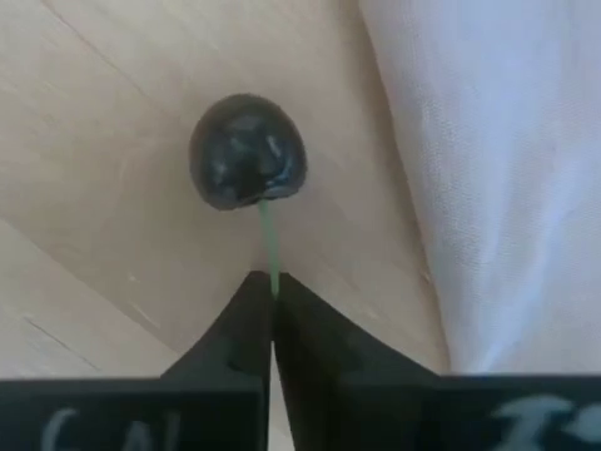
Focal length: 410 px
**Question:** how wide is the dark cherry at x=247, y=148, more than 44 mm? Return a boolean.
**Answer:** false

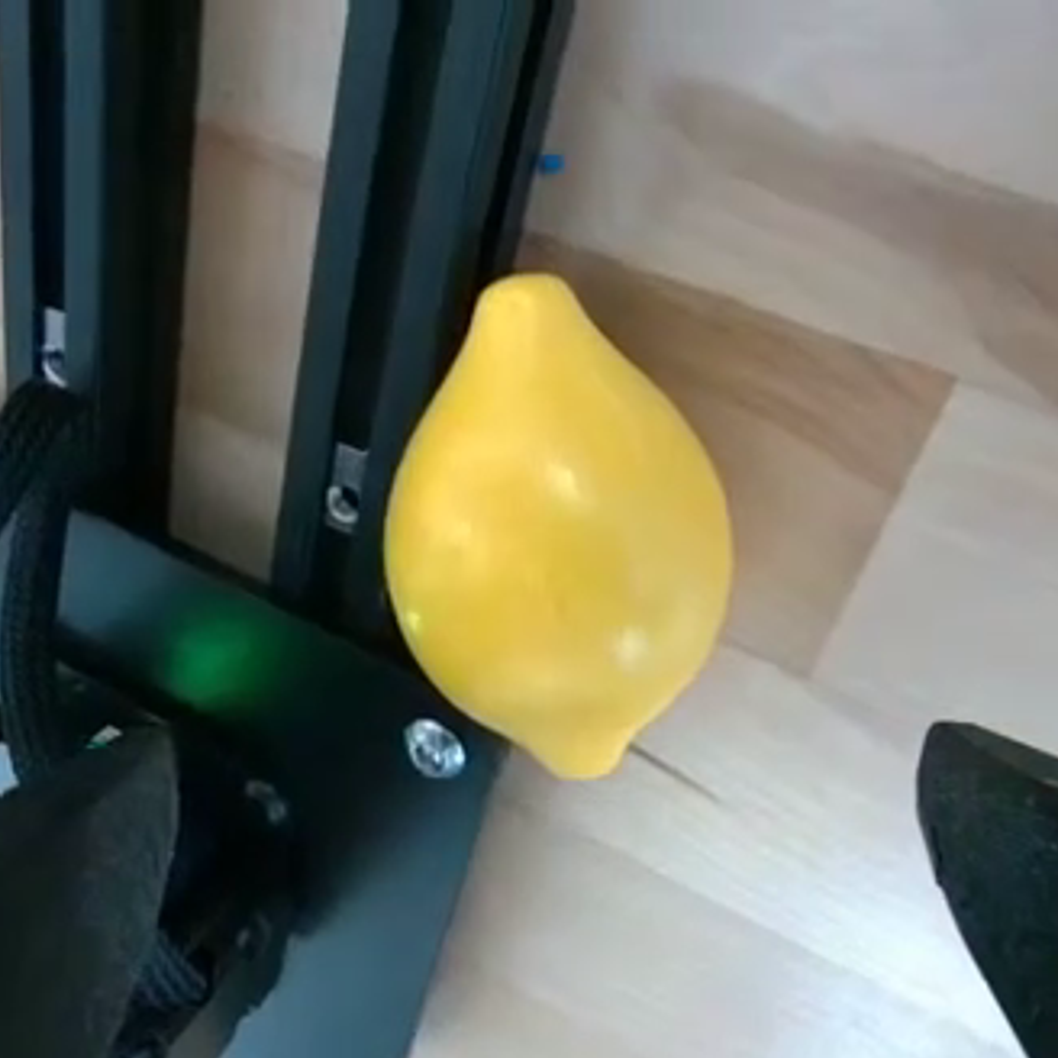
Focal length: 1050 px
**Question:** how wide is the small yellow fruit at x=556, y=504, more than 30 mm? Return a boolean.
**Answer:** true

